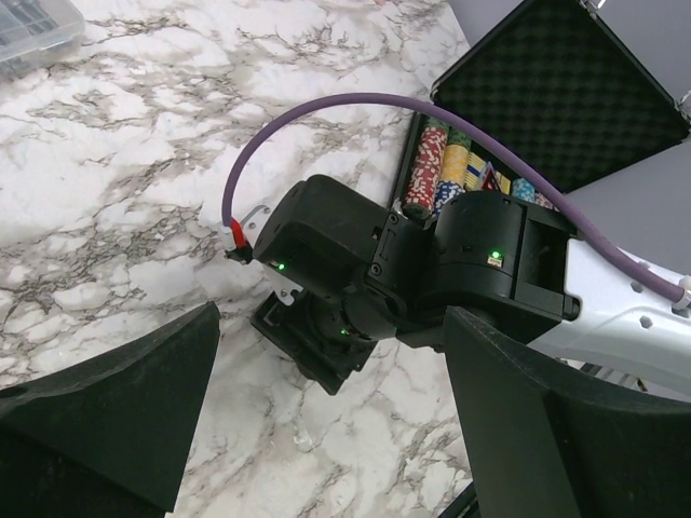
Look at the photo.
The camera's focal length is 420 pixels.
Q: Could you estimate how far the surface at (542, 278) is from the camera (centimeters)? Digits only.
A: 22
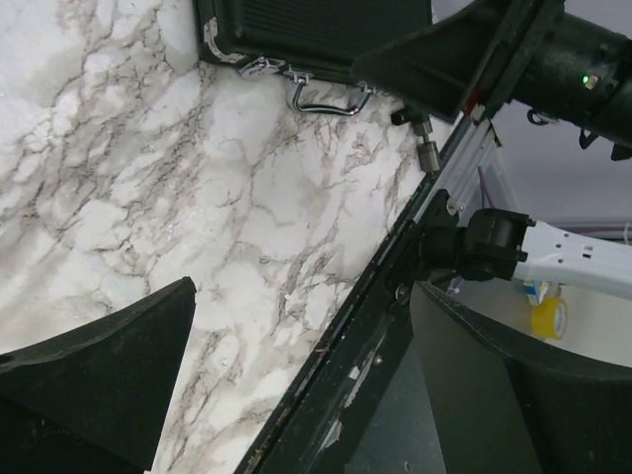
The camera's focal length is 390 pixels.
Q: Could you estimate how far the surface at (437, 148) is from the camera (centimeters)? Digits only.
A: 61
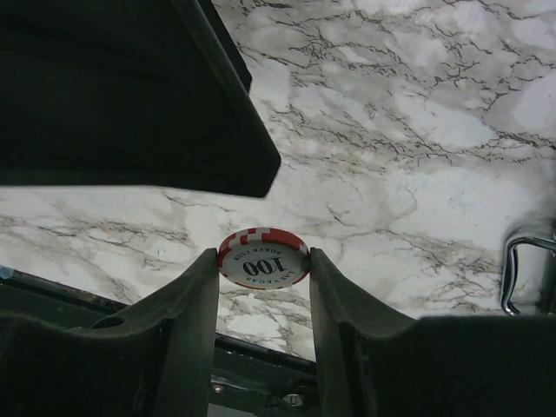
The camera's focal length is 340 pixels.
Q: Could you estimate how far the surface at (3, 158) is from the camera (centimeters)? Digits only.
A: 6
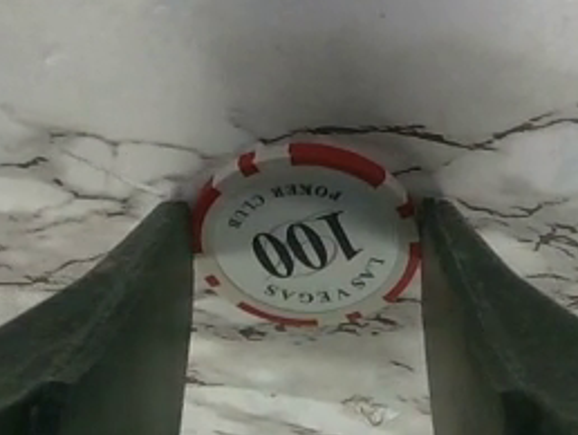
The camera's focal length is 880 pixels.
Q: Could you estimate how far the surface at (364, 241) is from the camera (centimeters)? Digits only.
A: 15
